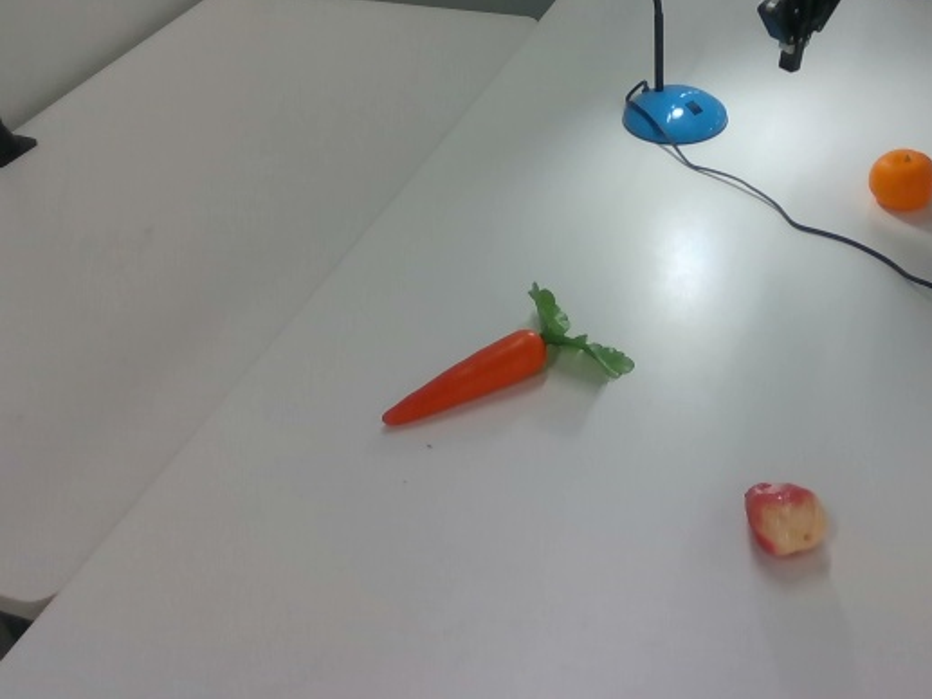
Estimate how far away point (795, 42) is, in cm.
125.1
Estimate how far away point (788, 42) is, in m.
1.238
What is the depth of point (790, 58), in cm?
127.0
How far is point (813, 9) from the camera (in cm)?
123.6
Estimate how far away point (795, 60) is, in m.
1.272
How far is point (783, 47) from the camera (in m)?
1.266
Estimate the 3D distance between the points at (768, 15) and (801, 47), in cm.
8.3
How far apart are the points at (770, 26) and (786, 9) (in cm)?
2.5
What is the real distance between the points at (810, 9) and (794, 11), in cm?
2.9
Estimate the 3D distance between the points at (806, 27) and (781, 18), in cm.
5.6
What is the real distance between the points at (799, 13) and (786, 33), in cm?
2.5
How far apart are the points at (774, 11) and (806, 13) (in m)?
0.051
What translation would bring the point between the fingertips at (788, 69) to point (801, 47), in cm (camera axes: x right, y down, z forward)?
1.0, -2.0, -2.5
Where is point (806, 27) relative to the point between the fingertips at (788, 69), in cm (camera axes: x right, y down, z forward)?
1.3, -4.0, -4.0
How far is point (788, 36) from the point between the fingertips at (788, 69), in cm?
6.3
